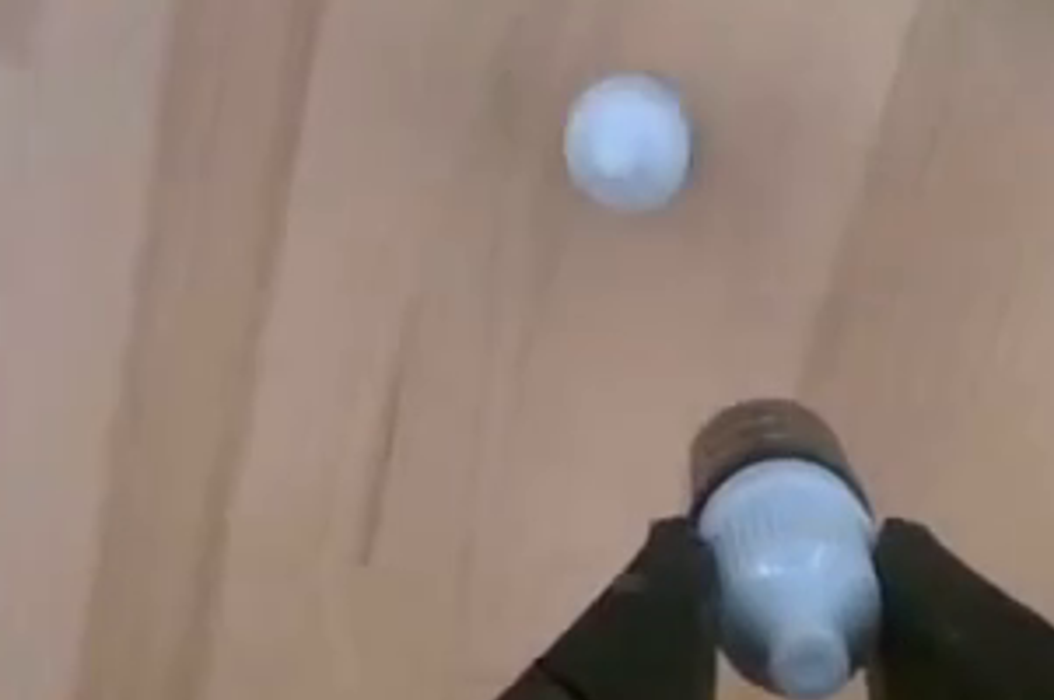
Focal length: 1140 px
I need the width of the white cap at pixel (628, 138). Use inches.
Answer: 0.7 inches.
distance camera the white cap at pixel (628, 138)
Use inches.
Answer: 6.1 inches.
